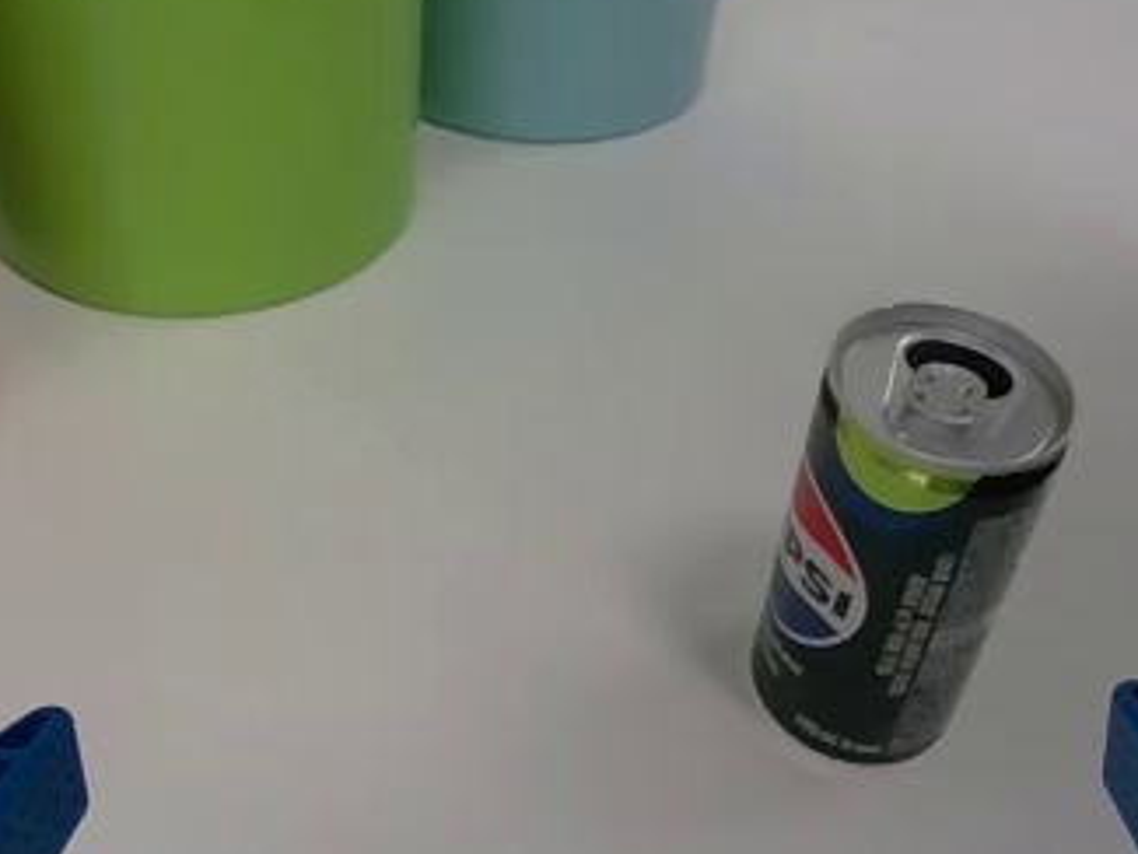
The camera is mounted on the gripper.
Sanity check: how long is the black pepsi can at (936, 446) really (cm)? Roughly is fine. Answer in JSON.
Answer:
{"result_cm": 11}
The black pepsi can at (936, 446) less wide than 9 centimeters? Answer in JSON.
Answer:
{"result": true}
